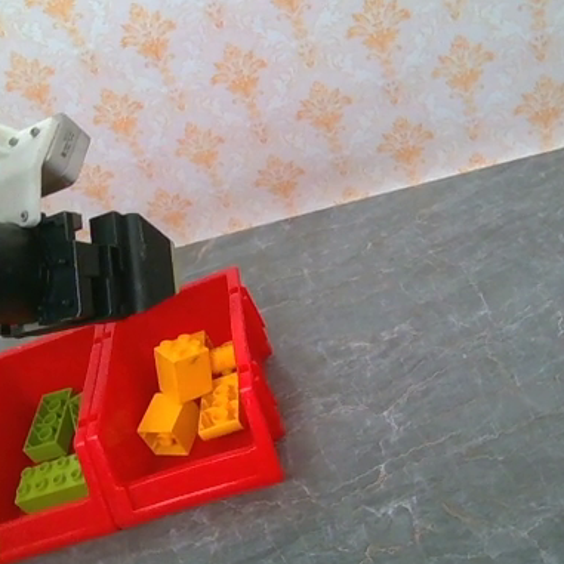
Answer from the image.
For someone facing the lens head-on, which arm, right or left, would have to reach across their body to touch the orange-yellow brick located at (182,358)?
(A) left (B) right

A

If a cloth is pulled across the picture starting from the left edge, which gets covered first: the lime green studded plastic brick located at (54,483) or the orange-yellow brick located at (182,358)?
(A) the orange-yellow brick (B) the lime green studded plastic brick

B

